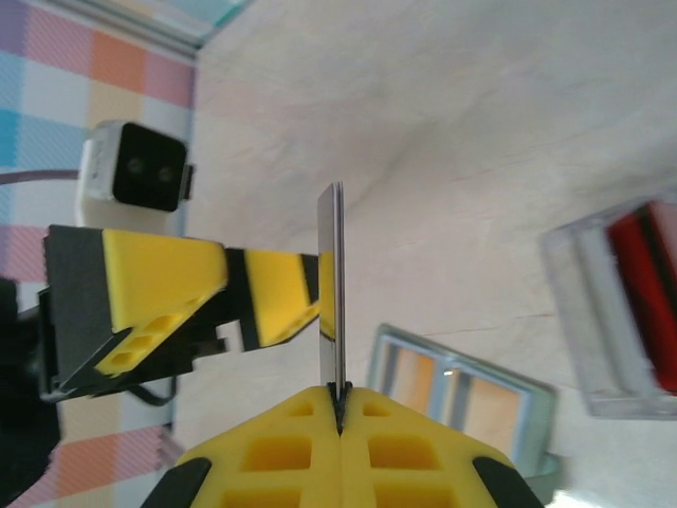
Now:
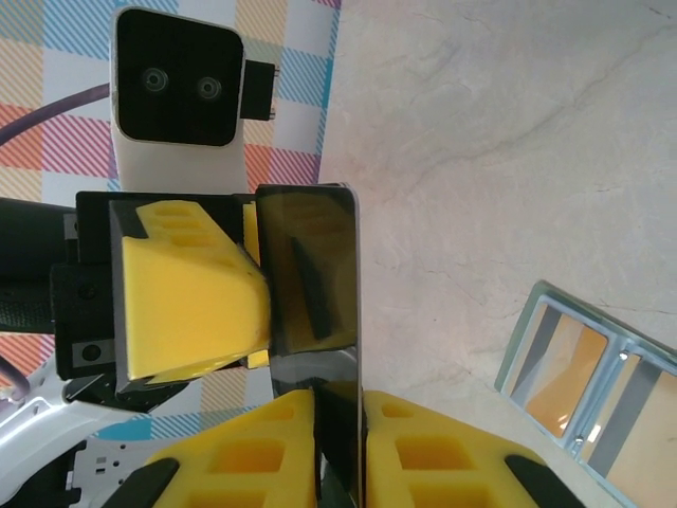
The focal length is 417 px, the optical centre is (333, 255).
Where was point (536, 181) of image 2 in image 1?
[366, 241]
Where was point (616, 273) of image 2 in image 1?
[432, 306]
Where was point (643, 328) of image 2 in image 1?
[456, 346]
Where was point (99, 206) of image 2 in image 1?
moved
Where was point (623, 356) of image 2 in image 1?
[447, 372]
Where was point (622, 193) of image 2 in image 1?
[425, 242]
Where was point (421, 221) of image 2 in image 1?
hidden
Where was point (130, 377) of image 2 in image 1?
moved
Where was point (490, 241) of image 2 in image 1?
hidden
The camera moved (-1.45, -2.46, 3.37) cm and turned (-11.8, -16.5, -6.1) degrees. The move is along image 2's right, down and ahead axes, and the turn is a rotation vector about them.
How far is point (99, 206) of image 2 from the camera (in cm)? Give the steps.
In image 1: it moved, so can't triangulate
Depth ≈ 13.9 cm
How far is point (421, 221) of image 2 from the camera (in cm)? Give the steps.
In image 1: hidden, so can't triangulate
Depth ≈ 47.2 cm
